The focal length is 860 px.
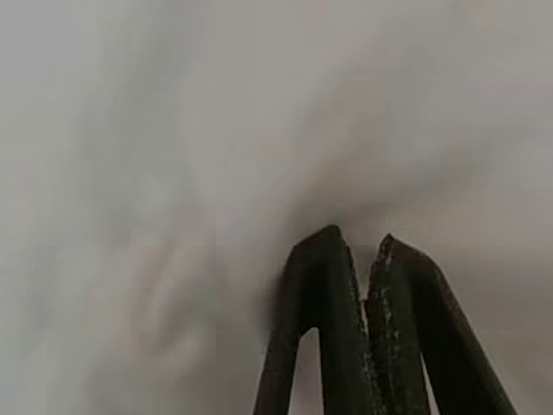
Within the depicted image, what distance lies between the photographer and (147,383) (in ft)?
0.493

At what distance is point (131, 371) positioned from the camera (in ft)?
0.494

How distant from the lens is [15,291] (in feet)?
0.509

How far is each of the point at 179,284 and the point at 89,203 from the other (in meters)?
0.021

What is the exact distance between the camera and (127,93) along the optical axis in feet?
0.485

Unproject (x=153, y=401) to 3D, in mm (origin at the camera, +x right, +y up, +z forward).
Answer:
(-22, -34, 150)

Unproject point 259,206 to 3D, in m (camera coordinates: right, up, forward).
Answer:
(-0.003, 0.000, 0.142)

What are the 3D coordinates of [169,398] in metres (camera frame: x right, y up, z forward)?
(-0.019, -0.034, 0.149)

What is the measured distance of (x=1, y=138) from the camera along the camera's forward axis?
151 millimetres

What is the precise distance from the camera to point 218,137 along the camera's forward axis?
0.473 feet

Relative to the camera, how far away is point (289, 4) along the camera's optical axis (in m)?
0.138

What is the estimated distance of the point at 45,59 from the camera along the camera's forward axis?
14.9cm

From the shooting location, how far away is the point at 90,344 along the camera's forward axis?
15.2cm
